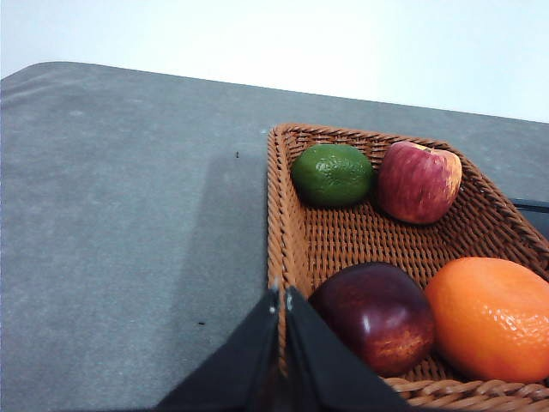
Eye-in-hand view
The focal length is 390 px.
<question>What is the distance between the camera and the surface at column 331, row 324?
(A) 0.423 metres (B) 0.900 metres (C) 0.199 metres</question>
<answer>C</answer>
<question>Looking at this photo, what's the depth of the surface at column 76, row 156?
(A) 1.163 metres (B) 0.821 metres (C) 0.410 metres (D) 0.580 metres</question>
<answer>C</answer>
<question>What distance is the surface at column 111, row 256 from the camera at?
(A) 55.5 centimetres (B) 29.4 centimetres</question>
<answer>B</answer>
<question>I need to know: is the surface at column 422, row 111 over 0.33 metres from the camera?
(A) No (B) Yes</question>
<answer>B</answer>
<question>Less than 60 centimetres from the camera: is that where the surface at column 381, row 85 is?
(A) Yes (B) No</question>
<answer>B</answer>
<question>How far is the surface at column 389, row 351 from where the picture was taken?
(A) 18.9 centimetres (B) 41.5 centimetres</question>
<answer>A</answer>
